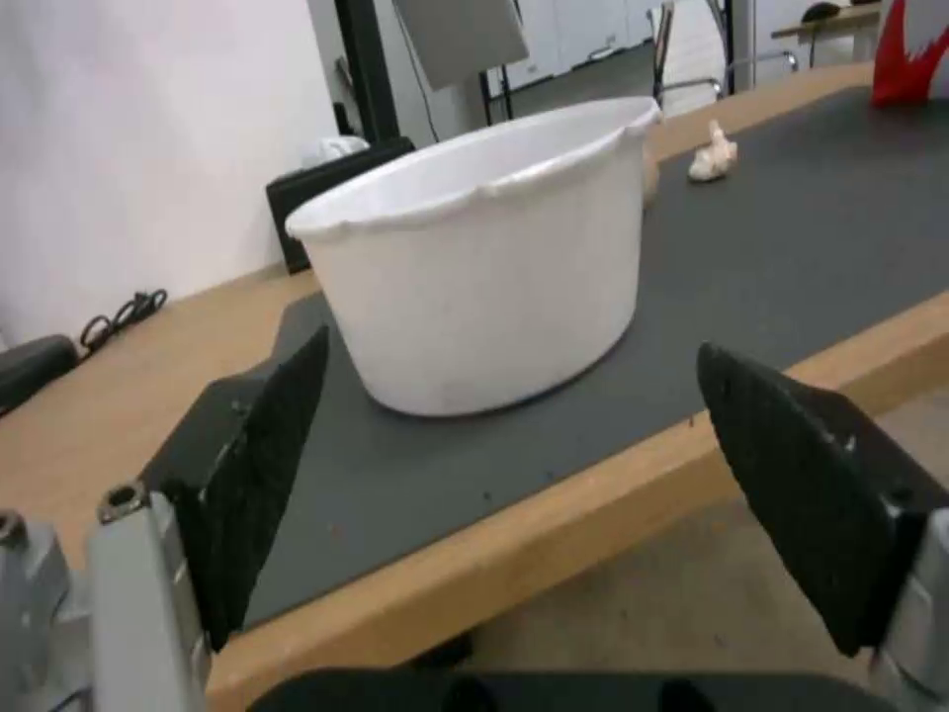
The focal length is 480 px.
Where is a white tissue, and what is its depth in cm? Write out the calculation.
Location: (713, 161)
Edges: (700, 148), (733, 163)
Size in pixels = √((733 − 700)² + (163 − 148)²) = 36 px
Physical size ≈ 3.4 cm
Depth = focal length × physical size ÷ size in pixels = 480 × 3.4 ÷ 36 = 45.3 cm
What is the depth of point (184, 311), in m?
0.667
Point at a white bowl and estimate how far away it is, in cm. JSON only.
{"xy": [475, 263], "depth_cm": 21.8}
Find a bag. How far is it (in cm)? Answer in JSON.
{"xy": [910, 70], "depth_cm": 51.2}
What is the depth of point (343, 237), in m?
0.228
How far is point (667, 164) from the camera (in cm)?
56.7
